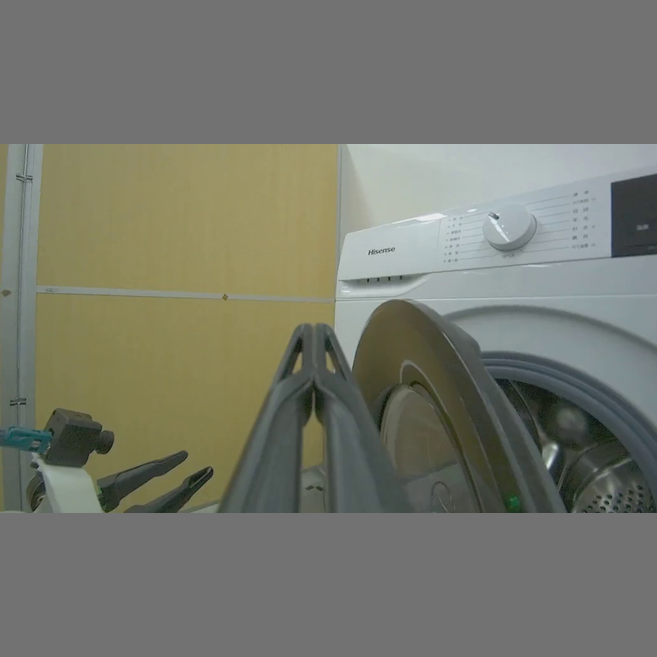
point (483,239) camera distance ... 41 cm
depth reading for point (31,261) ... 65 cm
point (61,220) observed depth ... 68 cm
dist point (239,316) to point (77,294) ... 44 cm
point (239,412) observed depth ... 105 cm
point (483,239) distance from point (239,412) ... 91 cm
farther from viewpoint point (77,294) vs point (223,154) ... point (223,154)
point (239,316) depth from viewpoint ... 101 cm
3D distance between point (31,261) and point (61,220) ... 12 cm
